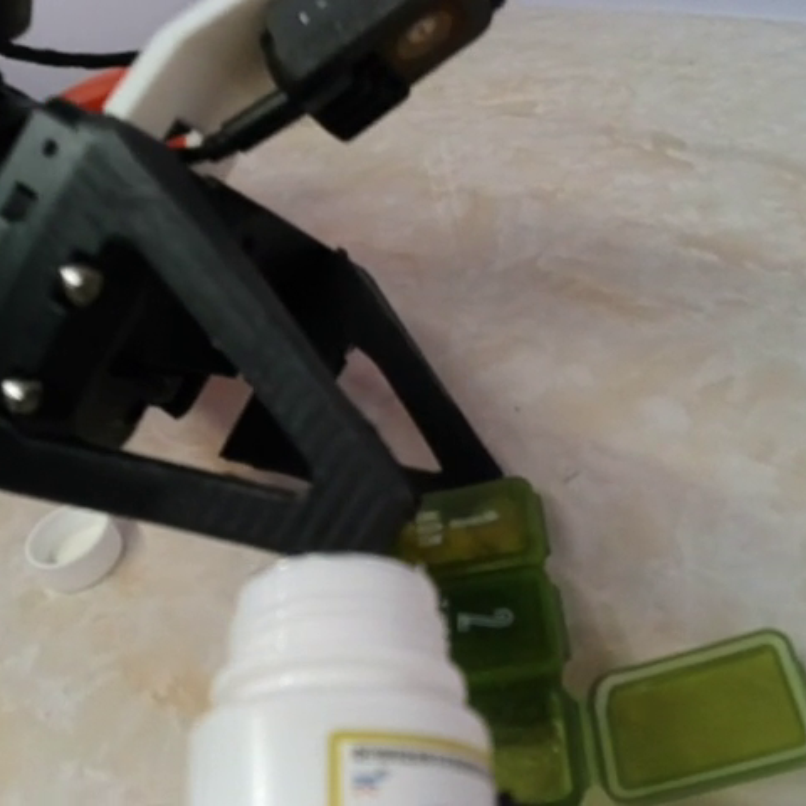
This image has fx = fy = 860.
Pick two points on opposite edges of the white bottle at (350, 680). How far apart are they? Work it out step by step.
Real size ≈ 2.6 cm
Edges: (215, 680), (462, 680)
Size in the image = 462 - 215 = 247 px
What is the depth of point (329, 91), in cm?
17.9
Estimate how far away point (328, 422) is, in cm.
12.9
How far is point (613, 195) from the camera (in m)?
0.36
